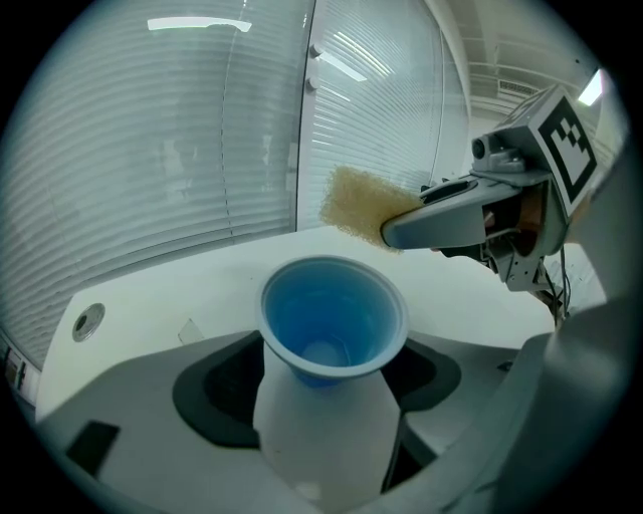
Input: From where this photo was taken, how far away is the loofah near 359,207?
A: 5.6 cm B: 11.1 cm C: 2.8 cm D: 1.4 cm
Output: B
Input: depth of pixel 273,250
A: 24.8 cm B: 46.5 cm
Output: A
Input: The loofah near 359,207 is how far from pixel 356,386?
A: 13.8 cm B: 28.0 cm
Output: A
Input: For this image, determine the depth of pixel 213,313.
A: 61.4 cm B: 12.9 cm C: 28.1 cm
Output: B
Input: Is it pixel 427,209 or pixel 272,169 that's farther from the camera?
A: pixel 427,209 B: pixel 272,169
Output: B
